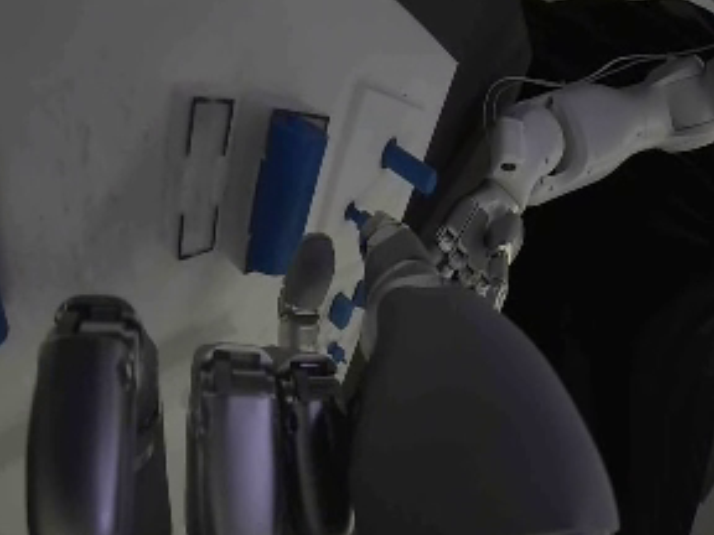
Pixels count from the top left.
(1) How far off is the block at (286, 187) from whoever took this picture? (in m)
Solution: Its depth is about 0.141 metres.
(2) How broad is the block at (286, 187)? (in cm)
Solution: 2.5 centimetres or so.
